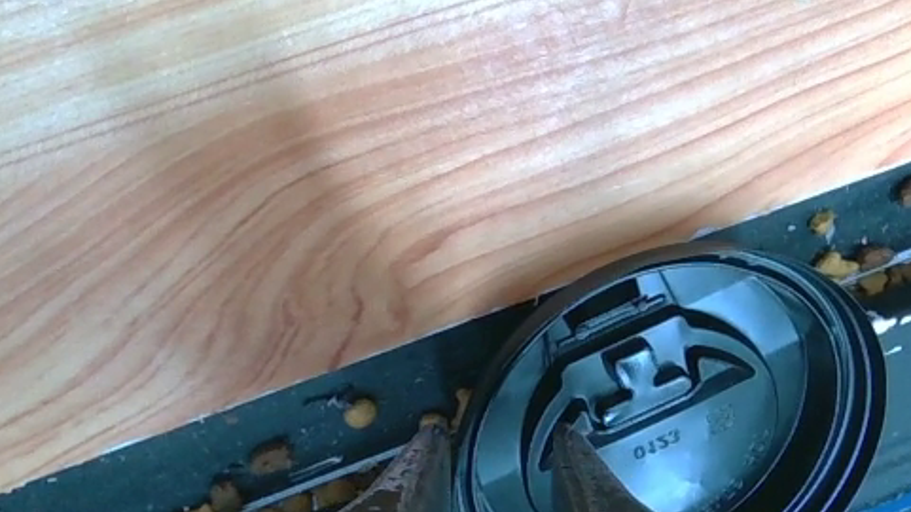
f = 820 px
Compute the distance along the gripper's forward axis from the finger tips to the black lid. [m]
0.023 m.
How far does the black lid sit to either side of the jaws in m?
0.040 m right.
